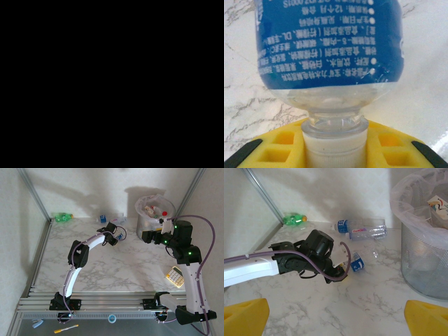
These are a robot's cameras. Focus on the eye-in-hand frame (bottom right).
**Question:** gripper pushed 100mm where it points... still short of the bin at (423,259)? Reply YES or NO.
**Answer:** YES

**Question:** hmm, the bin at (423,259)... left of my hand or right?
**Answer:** right

